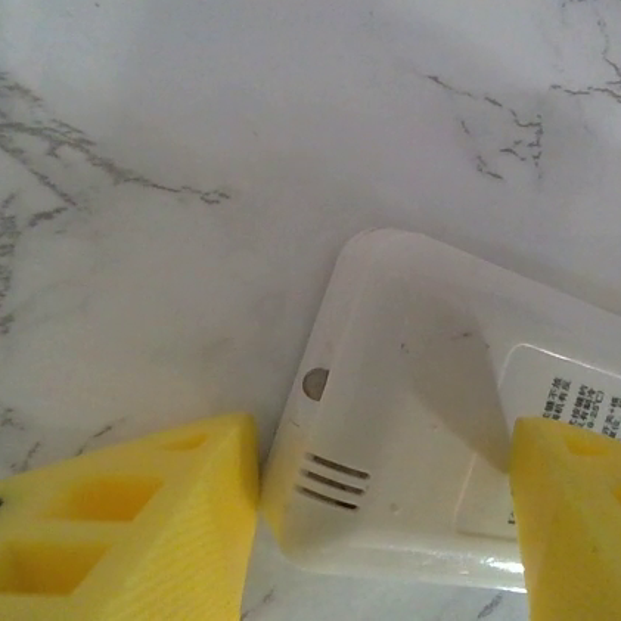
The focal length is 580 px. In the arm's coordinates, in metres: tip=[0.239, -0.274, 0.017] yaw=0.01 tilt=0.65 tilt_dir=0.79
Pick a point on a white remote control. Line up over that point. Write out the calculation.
White remote control: pixel (428, 400)
Where the gripper would land: (387, 444)
Error right in the picture ≈ 0.003 m
Error up in the picture ≈ 0.009 m
Picture right, in the arm's axes = (cos(yaw), sin(yaw)) = (cos(0.01), sin(0.01)) = (1.000, 0.010)
Picture up, in the arm's axes = (-sin(yaw), cos(yaw)) = (-0.010, 1.000)
Move = error right · picture right + error up · picture up = 0.003 · (1.000, 0.010) + 0.009 · (-0.010, 1.000) = (0.003, 0.009) m
New position = tip + move = (0.239, -0.274) + (0.003, 0.009) = (0.242, -0.265) m
Distance to move = √(0.003² + 0.009²) = 0.009 m
Already lined up (within 0.02 m)? 0.009 < 0.02, so yes
